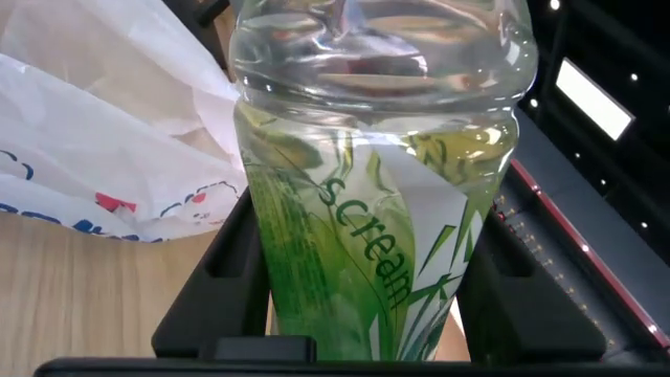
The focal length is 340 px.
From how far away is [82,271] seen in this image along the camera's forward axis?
20.2 centimetres

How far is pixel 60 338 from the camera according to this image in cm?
17.2

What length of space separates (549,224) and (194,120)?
233.0 cm

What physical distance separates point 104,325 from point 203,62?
22.0 centimetres

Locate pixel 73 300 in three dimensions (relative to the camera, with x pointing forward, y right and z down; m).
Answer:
(0.189, -0.145, 0.063)

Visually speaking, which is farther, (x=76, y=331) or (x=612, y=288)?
(x=612, y=288)

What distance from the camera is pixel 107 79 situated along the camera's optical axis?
0.259 m

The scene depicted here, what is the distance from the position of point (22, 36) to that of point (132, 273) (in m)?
0.167

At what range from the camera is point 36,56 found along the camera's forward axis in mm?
222

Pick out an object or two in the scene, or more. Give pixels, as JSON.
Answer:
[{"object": "bottle", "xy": [377, 209]}, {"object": "bag", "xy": [94, 136]}]

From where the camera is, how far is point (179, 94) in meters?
0.305

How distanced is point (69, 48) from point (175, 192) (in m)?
0.128

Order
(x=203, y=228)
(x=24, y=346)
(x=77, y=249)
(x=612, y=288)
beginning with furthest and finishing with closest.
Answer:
(x=612, y=288)
(x=203, y=228)
(x=77, y=249)
(x=24, y=346)

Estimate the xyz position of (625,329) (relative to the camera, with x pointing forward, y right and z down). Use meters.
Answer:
(1.769, 1.526, 0.743)

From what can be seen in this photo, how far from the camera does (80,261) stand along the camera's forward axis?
204 mm

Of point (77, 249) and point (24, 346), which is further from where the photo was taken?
point (77, 249)

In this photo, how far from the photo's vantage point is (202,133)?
0.319 meters

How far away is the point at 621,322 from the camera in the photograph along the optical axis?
178.9 centimetres
